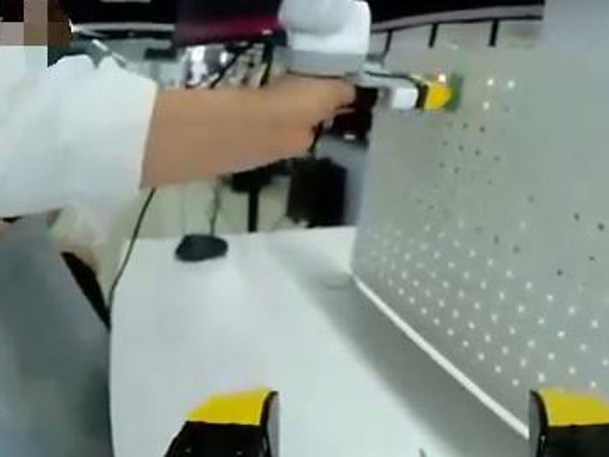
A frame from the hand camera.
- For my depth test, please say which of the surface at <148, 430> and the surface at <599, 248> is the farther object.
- the surface at <148, 430>
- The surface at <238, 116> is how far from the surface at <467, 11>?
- around 443.4 cm
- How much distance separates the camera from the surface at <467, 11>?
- around 339.7 cm
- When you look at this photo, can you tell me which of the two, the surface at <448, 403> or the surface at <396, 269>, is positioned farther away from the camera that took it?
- the surface at <396, 269>
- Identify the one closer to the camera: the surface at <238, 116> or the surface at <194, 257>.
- the surface at <238, 116>
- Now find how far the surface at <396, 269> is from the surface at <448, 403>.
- around 19.9 cm
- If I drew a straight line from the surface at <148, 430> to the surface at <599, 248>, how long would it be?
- around 42.6 cm
